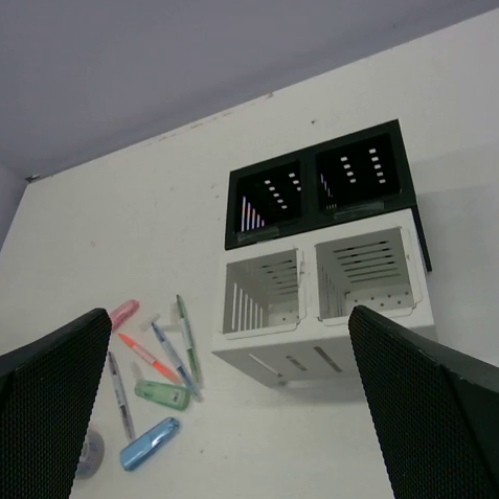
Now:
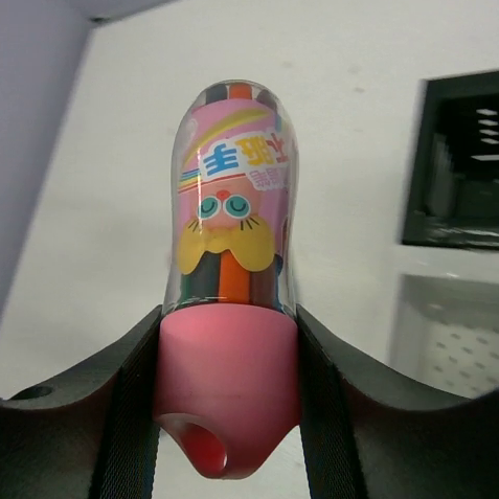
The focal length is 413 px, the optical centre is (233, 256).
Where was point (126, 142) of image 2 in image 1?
[55, 257]
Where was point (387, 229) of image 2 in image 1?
hidden
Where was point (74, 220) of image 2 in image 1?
[9, 324]
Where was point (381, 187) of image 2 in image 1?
hidden
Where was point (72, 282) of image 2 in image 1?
hidden
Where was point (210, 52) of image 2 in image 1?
[120, 188]
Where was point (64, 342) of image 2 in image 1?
hidden
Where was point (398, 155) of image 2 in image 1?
hidden
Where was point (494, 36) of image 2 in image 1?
hidden
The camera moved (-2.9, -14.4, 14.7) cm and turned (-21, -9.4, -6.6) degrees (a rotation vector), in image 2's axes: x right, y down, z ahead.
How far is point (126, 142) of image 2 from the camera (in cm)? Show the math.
Same point in image 1: (55, 257)
Lens distortion: small
Without the rotation = (55, 257) rotated by (21, 9.4, 6.6) degrees = (131, 85)
Shift in y = 85 - 142 = -57 px
Pixels from centre = 85 - 256 = -171 px
Depth = (focal length · move down - pixels from centre · move ahead) / shift = (413 · (-14.4) - (-171) · 14.7) / (-57) = (-5947.2 - (-2513.7)) / (-57) = -3433.5 / (-57) = 60.2 cm
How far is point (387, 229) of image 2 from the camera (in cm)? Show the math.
Same point in image 1: hidden, so can't triangulate
Estimated depth ≈ 36.9 cm
